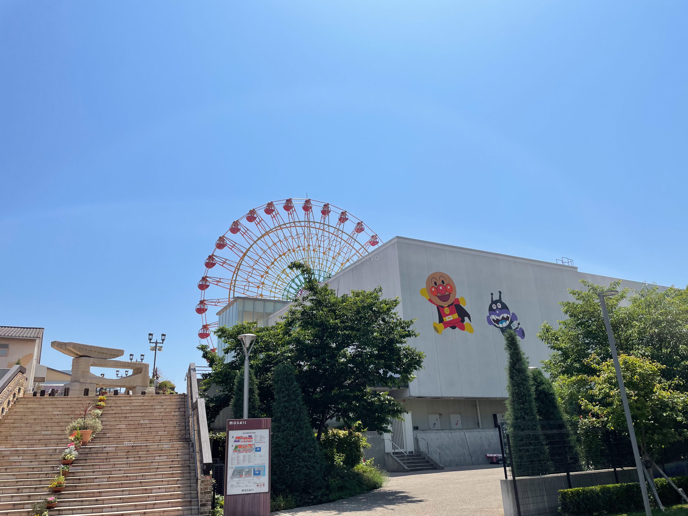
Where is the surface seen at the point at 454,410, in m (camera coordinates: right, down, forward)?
(7.81, 10.78, 34.41)

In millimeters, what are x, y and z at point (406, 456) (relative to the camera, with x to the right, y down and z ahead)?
(3586, 11343, 27859)

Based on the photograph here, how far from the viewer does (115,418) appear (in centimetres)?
1825

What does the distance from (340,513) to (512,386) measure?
6.59m

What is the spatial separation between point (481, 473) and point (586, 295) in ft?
32.8

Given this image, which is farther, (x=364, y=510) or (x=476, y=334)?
(x=476, y=334)

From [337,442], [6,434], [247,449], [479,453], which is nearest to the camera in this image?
[247,449]

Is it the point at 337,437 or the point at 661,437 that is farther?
the point at 337,437

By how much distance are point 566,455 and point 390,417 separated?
31.8ft

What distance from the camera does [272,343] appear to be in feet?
68.6

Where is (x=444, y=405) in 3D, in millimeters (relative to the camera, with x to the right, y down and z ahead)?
(6989, 10291, 34031)

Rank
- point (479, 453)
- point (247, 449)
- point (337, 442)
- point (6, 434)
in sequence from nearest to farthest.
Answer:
point (247, 449) → point (6, 434) → point (337, 442) → point (479, 453)

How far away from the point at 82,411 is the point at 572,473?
1701 cm

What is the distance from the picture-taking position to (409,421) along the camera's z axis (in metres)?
29.8

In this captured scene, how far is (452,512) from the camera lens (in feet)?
42.7

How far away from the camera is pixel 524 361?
15789mm

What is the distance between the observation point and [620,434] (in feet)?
49.0

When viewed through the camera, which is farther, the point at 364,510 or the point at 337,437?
the point at 337,437

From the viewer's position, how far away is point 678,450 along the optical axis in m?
16.8

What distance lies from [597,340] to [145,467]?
16.8m

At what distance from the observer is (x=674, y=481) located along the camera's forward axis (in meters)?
14.4

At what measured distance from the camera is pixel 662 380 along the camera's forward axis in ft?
47.9

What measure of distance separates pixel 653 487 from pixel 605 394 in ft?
8.19
